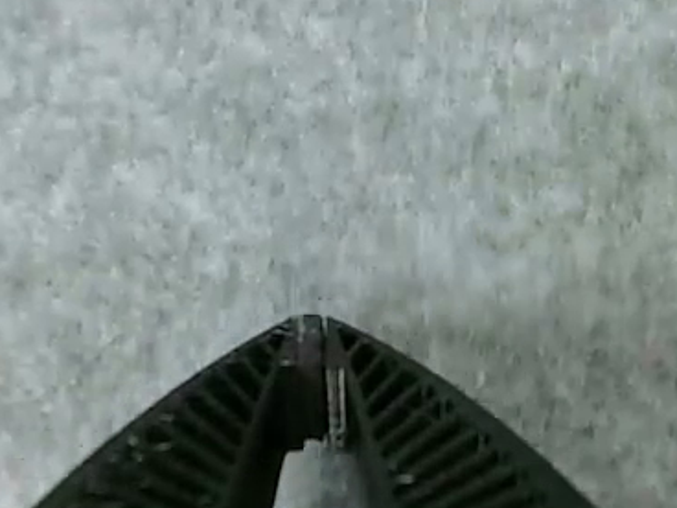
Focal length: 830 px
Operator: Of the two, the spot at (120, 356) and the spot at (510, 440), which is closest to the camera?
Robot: The spot at (510, 440).
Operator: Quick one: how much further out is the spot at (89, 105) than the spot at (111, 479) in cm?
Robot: Roughly 4.9 cm.
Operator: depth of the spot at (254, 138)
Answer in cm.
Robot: Roughly 14.2 cm.
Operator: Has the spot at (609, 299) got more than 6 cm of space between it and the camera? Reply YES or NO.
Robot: YES.
